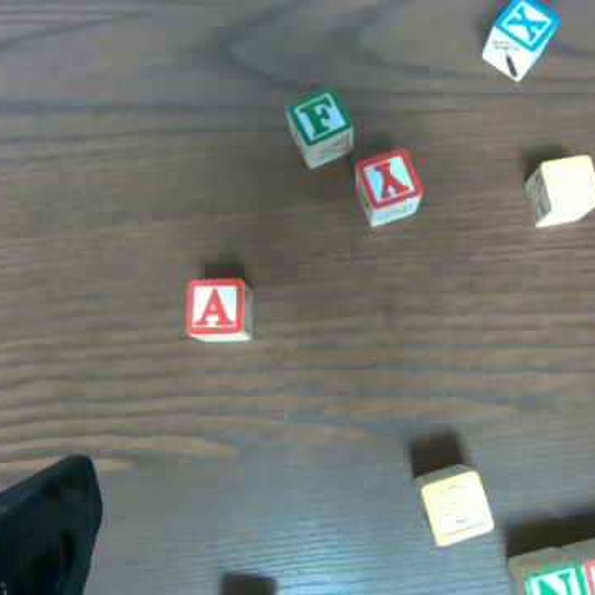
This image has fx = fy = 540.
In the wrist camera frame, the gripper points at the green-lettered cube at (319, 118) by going up.
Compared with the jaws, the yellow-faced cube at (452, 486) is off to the right.
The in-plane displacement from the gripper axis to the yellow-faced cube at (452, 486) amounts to 50 millimetres to the right and 134 millimetres down.
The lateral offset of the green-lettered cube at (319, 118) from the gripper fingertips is 20 millimetres to the left.
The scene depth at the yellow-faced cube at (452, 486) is 272 millimetres.
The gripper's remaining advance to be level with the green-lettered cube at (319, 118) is 255 millimetres.
